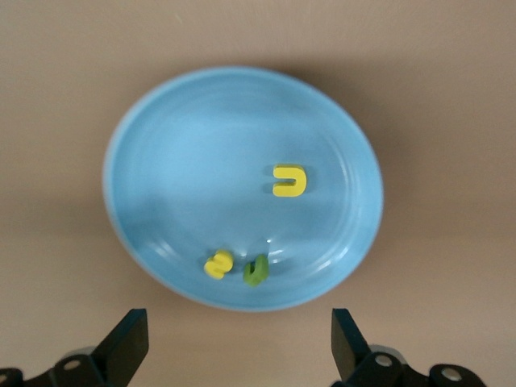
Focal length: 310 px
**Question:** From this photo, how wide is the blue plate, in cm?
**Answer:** 19.5 cm

